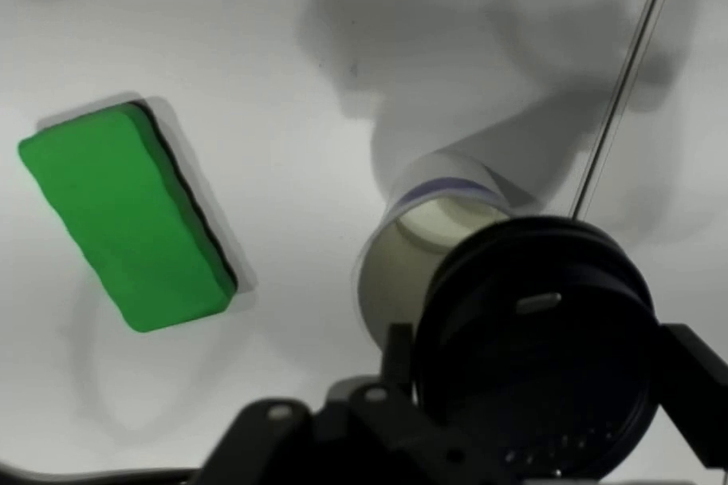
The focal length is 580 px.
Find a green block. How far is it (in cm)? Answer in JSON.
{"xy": [129, 219], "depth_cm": 26.7}
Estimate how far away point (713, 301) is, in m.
0.322
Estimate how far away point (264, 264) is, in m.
0.303
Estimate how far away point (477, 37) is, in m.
0.252
